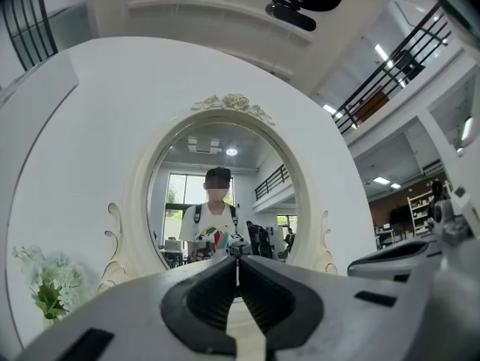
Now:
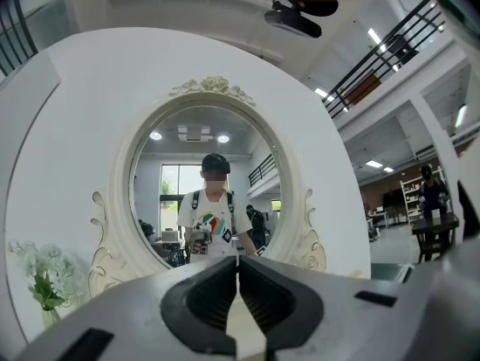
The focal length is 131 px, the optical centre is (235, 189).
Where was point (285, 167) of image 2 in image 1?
[303, 188]
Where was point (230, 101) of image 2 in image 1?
[250, 120]
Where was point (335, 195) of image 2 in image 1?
[348, 215]
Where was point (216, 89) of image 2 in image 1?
[237, 107]
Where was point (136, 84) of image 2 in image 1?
[157, 95]
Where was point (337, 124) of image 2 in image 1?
[346, 140]
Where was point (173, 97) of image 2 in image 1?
[195, 112]
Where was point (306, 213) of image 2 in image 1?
[322, 235]
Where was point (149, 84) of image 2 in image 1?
[170, 96]
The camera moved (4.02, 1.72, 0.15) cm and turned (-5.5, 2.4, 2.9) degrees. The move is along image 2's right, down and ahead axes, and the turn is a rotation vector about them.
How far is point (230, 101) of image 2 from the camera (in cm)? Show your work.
Match in image 1: (250, 120)
Lens distortion: too large to triangulate
Depth ≈ 42.7 cm
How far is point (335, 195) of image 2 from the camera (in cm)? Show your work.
Match in image 1: (348, 215)
Lens distortion: too large to triangulate
Depth ≈ 49.6 cm
